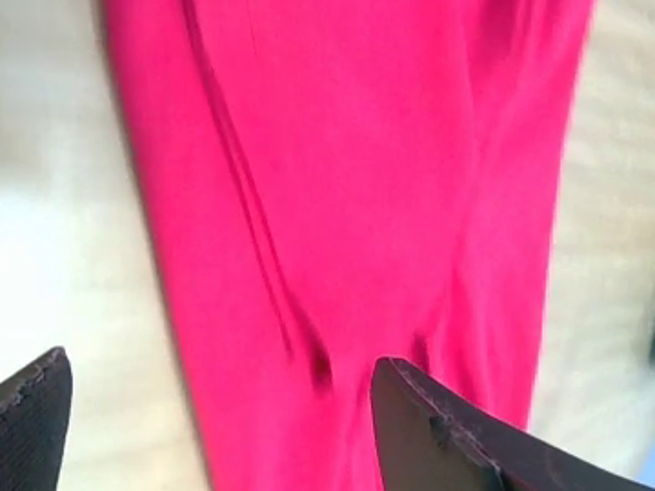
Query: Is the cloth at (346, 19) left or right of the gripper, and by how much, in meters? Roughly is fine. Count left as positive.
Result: -0.04
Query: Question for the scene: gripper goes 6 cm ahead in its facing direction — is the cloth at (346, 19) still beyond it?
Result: Yes.
